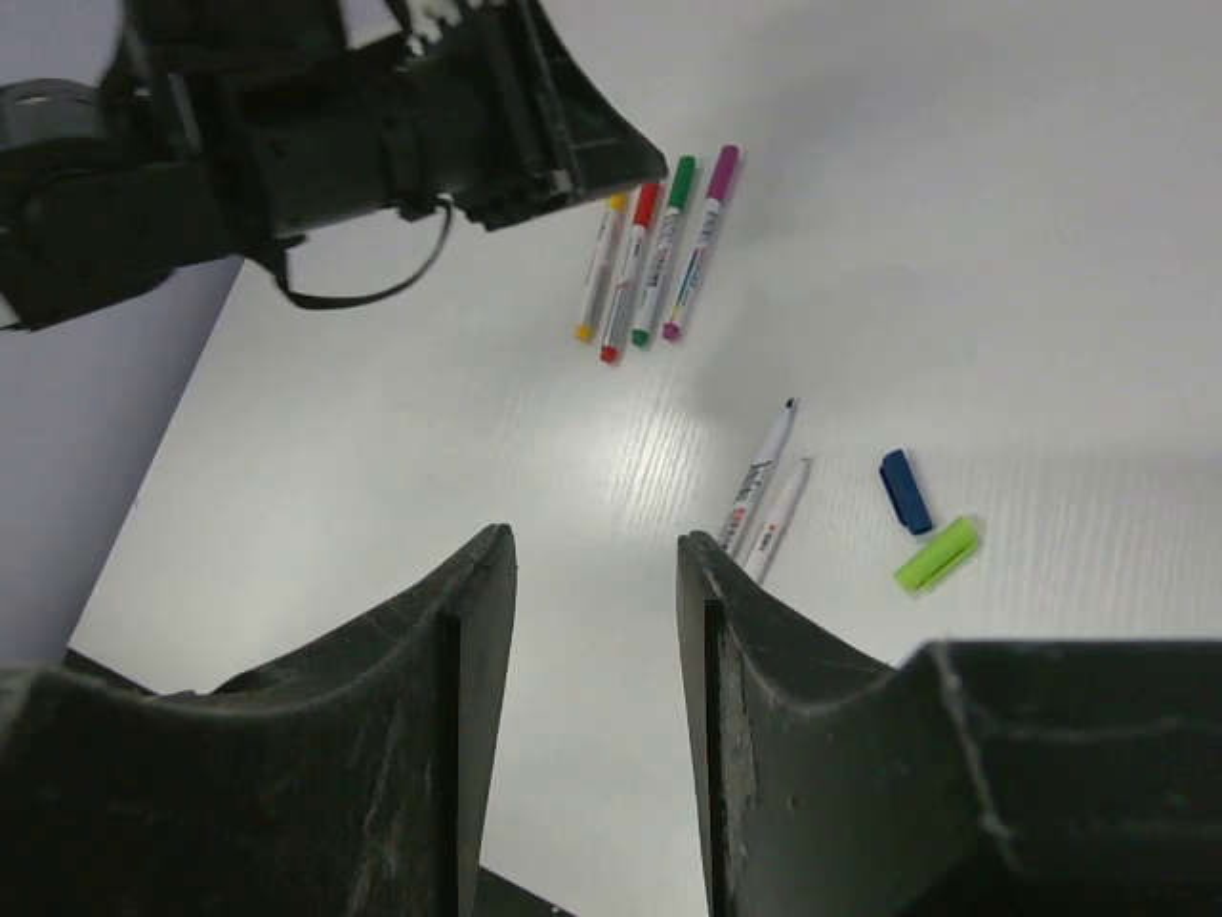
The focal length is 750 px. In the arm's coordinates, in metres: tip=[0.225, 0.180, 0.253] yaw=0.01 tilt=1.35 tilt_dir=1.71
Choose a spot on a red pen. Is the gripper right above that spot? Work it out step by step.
Red pen: pixel (621, 306)
Going straight down, the gripper lands at: (874, 687)
Error right in the image ≈ -0.127 m
Error up in the image ≈ 0.246 m
Image right, in the arm's axes = (cos(yaw), sin(yaw)) = (cos(0.01), sin(0.01)) = (1.000, 0.010)
Image up, in the arm's axes = (-sin(yaw), cos(yaw)) = (-0.010, 1.000)
Move = error right × image right + error up × image up = -0.127 × (1.000, 0.010) + 0.246 × (-0.010, 1.000) = (-0.129, 0.245) m
Goal = tip + move = (0.225, 0.180) + (-0.129, 0.245) = (0.096, 0.425) m
Length of the move = √((-0.129)² + 0.245²) = 0.277 m
Lined up (within 0.02 m)? 0.277 ≥ 0.02, so no
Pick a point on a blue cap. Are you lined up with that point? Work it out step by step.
Blue cap: pixel (898, 476)
Going straight down, the gripper lands at: (874, 687)
Error right in the image ≈ 0.026 m
Error up in the image ≈ 0.096 m
Image right, in the arm's axes = (cos(yaw), sin(yaw)) = (cos(0.01), sin(0.01)) = (1.000, 0.010)
Image up, in the arm's axes = (-sin(yaw), cos(yaw)) = (-0.010, 1.000)
Move = error right × image right + error up × image up = 0.026 × (1.000, 0.010) + 0.096 × (-0.010, 1.000) = (0.025, 0.096) m
Goal = tip + move = (0.225, 0.180) + (0.025, 0.096) = (0.250, 0.276) m
Length of the move = √(0.025² + 0.096²) = 0.099 m
Lined up (within 0.02 m)? 0.099 ≥ 0.02, so no
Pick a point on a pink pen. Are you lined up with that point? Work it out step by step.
Pink pen: pixel (728, 161)
Going straight down, the gripper lands at: (874, 687)
Error right in the image ≈ -0.047 m
Error up in the image ≈ 0.334 m
Image right, in the arm's axes = (cos(yaw), sin(yaw)) = (cos(0.01), sin(0.01)) = (1.000, 0.010)
Image up, in the arm's axes = (-sin(yaw), cos(yaw)) = (-0.010, 1.000)
Move = error right × image right + error up × image up = -0.047 × (1.000, 0.010) + 0.334 × (-0.010, 1.000) = (-0.050, 0.334) m
Goal = tip + move = (0.225, 0.180) + (-0.050, 0.334) = (0.175, 0.514) m
Length of the move = √((-0.050)² + 0.334²) = 0.338 m
Lined up (within 0.02 m)? 0.338 ≥ 0.02, so no
